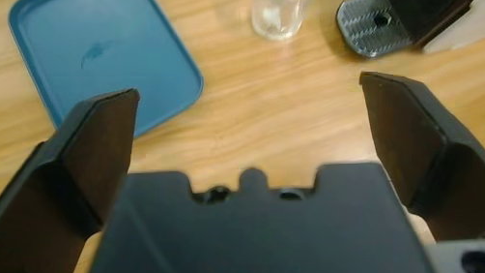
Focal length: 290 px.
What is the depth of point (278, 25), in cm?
33.4
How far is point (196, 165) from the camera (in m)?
0.322
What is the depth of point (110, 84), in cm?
34.3
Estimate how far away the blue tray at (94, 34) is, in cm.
34.2
